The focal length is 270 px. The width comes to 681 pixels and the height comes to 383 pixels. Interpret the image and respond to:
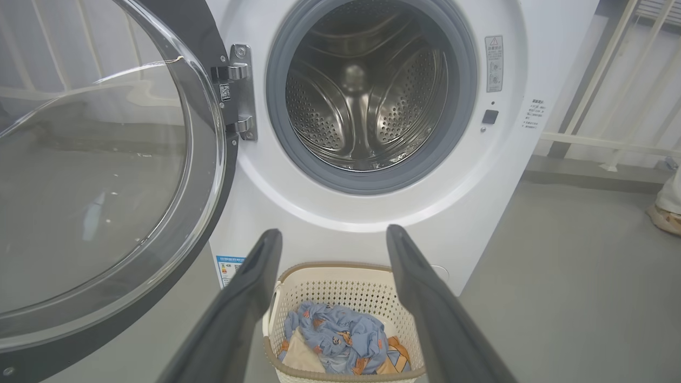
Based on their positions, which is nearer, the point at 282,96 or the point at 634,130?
the point at 282,96

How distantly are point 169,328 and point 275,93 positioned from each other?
0.504m

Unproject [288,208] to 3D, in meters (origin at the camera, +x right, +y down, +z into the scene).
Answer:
(-0.095, 0.032, 0.489)

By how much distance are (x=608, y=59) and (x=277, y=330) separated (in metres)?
1.610

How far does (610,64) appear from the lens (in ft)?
3.576

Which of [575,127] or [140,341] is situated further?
[575,127]

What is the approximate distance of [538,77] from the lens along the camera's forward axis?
38.7 cm

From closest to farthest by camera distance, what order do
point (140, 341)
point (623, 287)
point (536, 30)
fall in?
1. point (536, 30)
2. point (140, 341)
3. point (623, 287)

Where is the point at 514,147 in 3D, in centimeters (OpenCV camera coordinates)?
(29.1, -7.3, 44.3)

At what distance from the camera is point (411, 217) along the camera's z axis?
0.522 metres

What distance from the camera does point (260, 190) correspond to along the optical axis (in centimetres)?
46.1

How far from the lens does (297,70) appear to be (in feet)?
1.340

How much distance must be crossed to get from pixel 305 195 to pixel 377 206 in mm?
138

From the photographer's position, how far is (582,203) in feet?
3.873

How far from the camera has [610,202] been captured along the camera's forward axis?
4.003ft

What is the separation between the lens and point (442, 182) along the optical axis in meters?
0.492

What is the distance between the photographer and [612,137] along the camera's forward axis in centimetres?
127.1

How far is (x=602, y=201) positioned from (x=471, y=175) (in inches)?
49.29

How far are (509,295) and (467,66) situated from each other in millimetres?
598

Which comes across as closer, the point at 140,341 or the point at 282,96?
the point at 282,96

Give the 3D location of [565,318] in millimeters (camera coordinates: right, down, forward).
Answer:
(551, 313, 640)

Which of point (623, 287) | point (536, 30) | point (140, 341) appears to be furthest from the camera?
point (623, 287)

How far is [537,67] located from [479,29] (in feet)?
0.345
